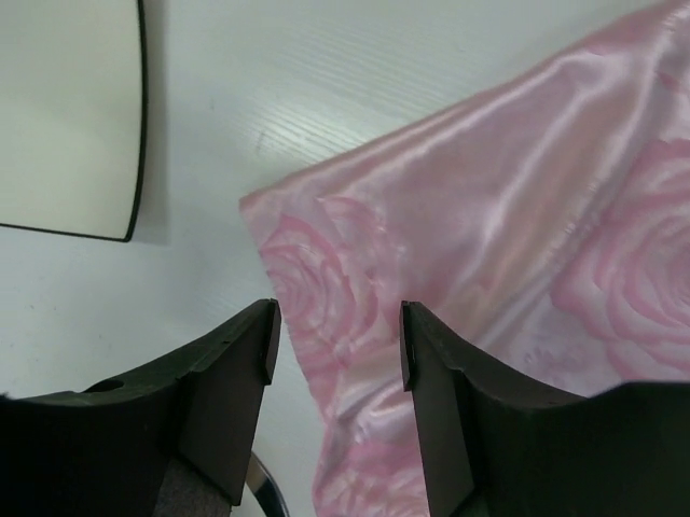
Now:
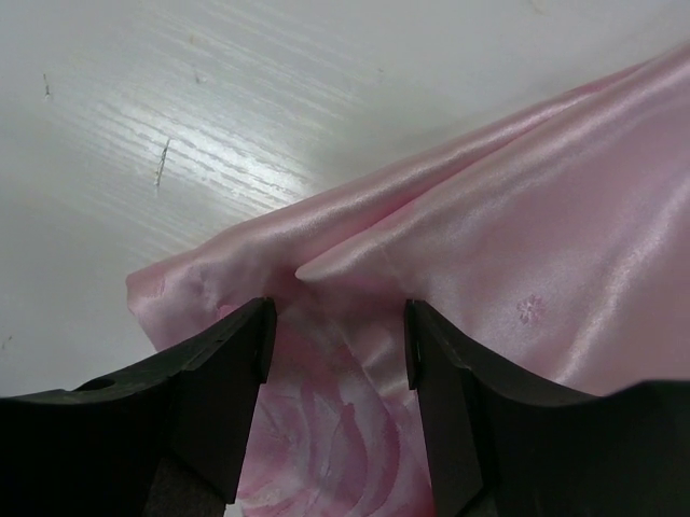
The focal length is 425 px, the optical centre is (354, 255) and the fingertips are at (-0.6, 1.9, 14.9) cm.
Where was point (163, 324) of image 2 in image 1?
[255, 221]
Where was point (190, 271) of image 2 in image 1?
[268, 196]
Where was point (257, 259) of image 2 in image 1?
[301, 190]
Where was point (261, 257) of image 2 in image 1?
[303, 190]
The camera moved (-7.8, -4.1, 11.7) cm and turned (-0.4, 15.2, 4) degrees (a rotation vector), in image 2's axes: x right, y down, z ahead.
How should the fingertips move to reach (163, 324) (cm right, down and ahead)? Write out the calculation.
In image 1: (255, 221)
Lens distortion: small
With the camera's turn undone = (255, 221) rotated by (0.4, -15.2, -4) degrees = (122, 226)
Shift in y = 226 - 324 = -98 px
Pixels from centre = 226 - 255 = -29 px
Depth = (focal length · move down - pixels from centre · move ahead) / shift = (425 · (-4.1) - (-29) · 11.7) / (-98) = (-1742.5 - (-339.3)) / (-98) = -1403.2 / (-98) = 14.3 cm
Right of the camera = (x - centre x) · depth / focal length = (163 - 354) · 14.3 / 425 = -6.4 cm
Down from the camera = (y - centre y) · depth / focal length = (324 - 255) · 14.3 / 425 = 2.3 cm
Offset = (right, down, depth) - fingertips = (-6.4, 2.3, 14.3) - (-0.6, 1.9, 14.9) = (-5.8, 0.4, -0.6) cm
Between the fingers? no
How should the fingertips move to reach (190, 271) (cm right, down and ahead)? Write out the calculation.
In image 1: (268, 196)
Lens distortion: small
With the camera's turn undone = (268, 196) rotated by (0.4, -15.2, -4) degrees = (136, 198)
Shift in y = 198 - 271 = -73 px
Pixels from centre = 198 - 255 = -57 px
Depth = (focal length · move down - pixels from centre · move ahead) / shift = (425 · (-4.1) - (-57) · 11.7) / (-73) = (-1742.5 - (-666.9)) / (-73) = -1075.6 / (-73) = 14.7 cm
Right of the camera = (x - centre x) · depth / focal length = (190 - 354) · 14.7 / 425 = -5.7 cm
Down from the camera = (y - centre y) · depth / focal length = (271 - 255) · 14.7 / 425 = 0.6 cm
Offset = (right, down, depth) - fingertips = (-5.7, 0.6, 14.7) - (-0.6, 1.9, 14.9) = (-5.1, -1.3, -0.2) cm
Between the fingers? no
